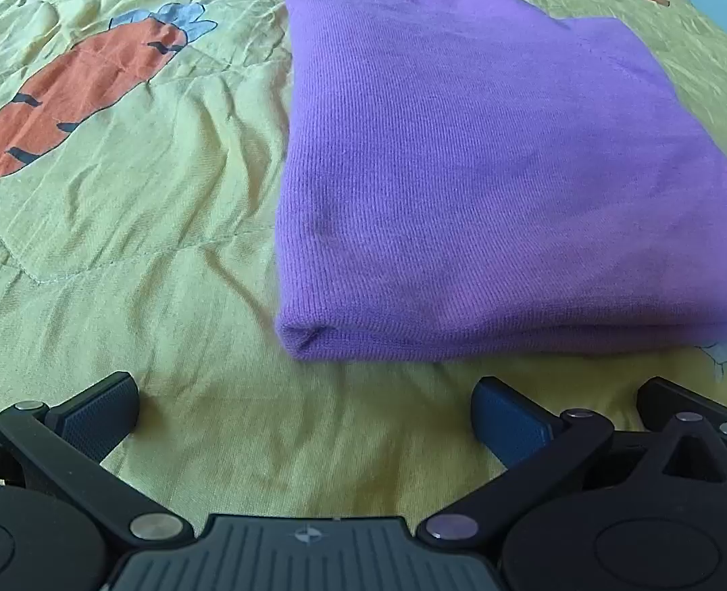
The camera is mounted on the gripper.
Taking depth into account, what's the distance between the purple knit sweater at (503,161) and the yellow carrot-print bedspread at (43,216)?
19.5 centimetres
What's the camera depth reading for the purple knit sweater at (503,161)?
19.7 centimetres
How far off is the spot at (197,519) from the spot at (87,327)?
7.7 centimetres
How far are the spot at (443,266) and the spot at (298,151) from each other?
6.8 centimetres
